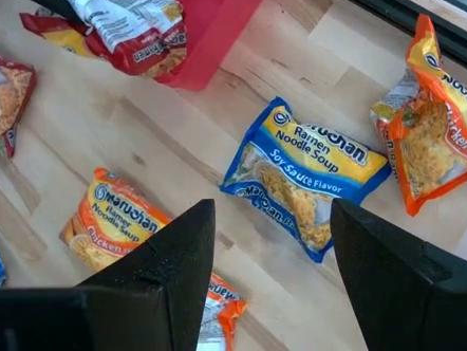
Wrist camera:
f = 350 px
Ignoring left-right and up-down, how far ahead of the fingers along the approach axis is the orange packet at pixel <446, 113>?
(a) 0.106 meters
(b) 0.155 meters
b
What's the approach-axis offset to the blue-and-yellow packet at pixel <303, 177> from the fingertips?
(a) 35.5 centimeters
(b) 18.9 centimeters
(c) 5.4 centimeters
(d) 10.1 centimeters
b
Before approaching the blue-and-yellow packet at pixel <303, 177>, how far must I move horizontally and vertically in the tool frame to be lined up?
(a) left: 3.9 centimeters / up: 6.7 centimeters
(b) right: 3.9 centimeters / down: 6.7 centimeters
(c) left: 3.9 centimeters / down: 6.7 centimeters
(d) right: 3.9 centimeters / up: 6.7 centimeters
b
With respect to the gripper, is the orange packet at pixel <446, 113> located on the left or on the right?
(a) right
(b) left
a
